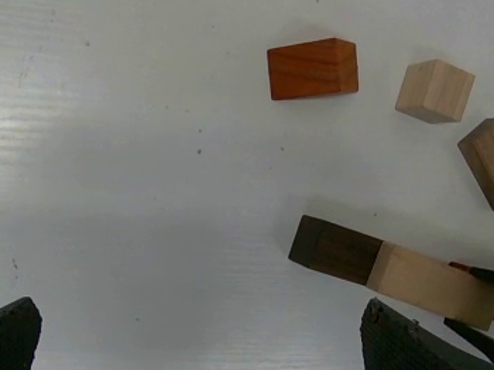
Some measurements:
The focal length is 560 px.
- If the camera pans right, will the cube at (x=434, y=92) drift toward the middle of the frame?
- Yes
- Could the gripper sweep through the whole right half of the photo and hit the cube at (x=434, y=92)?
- Yes
